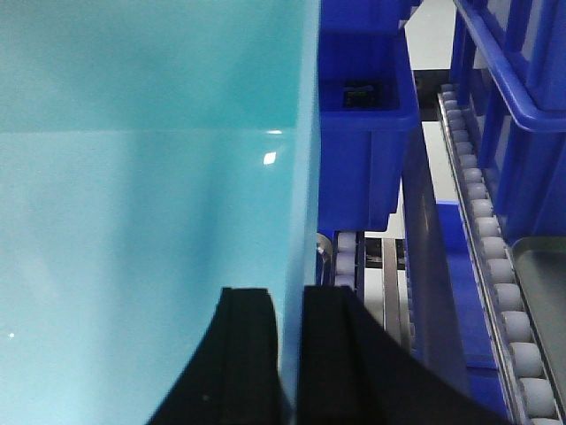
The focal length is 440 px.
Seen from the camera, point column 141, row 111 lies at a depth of 24 cm.
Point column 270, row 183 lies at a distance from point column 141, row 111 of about 8 cm.
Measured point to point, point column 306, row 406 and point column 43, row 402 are 19 cm apart.
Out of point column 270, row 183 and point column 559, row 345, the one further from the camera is point column 559, row 345.
